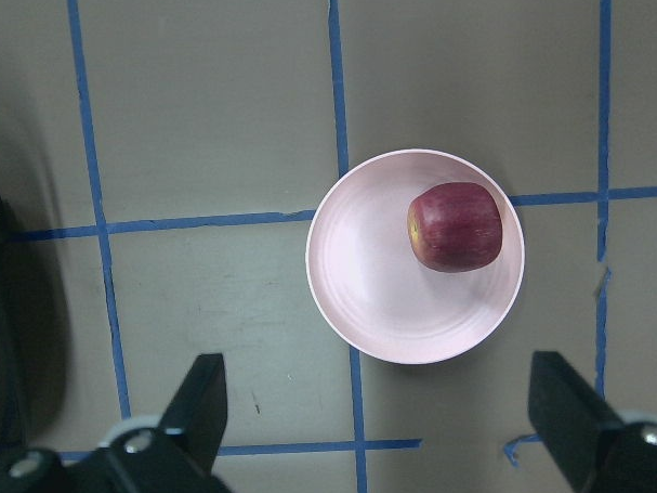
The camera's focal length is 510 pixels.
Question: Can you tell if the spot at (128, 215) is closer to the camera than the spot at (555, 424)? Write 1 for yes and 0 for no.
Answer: 0

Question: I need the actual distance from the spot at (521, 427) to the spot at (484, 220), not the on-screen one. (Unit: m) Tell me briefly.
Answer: Around 0.238 meters, point to point.

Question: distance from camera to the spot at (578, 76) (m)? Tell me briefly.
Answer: Around 0.447 meters.

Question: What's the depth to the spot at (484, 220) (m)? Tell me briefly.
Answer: Close to 0.392 meters.

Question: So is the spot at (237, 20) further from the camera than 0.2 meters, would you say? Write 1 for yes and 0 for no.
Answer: 1

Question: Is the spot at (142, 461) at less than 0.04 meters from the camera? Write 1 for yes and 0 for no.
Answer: 0

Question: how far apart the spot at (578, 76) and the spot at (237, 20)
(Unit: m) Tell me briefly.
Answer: Close to 0.311 meters.

